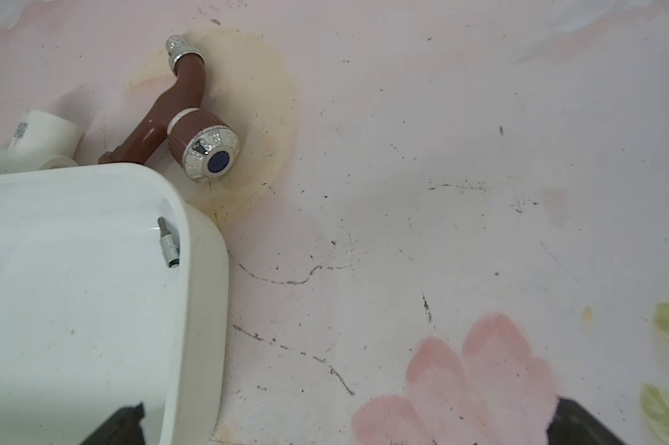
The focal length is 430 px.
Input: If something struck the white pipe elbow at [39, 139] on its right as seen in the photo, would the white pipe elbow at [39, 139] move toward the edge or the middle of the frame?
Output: the edge
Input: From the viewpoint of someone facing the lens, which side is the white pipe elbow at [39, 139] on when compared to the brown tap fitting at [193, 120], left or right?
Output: right
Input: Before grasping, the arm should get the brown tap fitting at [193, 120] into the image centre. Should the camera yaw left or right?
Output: left
